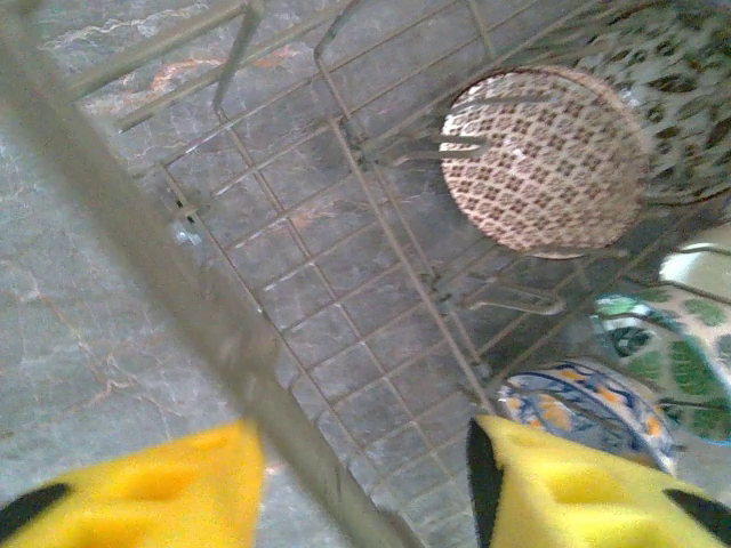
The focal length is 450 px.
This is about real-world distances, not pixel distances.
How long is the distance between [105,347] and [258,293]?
94 mm

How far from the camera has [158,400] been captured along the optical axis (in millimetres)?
278

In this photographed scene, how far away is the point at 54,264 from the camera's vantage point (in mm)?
249

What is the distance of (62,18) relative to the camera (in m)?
0.24

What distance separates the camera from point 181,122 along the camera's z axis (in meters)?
0.26

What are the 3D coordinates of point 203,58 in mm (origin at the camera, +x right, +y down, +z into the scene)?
(-92, -128, 263)

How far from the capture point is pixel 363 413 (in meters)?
0.33

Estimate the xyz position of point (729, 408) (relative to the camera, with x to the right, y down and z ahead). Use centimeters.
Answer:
(23.2, 8.4, 28.0)

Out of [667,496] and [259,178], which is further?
[259,178]

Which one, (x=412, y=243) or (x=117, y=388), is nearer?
(x=117, y=388)

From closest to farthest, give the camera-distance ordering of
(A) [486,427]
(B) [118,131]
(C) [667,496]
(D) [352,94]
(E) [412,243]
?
1. (C) [667,496]
2. (A) [486,427]
3. (B) [118,131]
4. (D) [352,94]
5. (E) [412,243]

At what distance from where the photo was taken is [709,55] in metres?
0.26

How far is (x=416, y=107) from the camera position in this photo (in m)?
0.32

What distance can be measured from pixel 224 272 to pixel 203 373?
67 millimetres

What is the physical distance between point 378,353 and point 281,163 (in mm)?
149

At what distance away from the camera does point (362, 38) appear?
0.29 meters

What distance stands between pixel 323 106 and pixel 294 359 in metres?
0.17
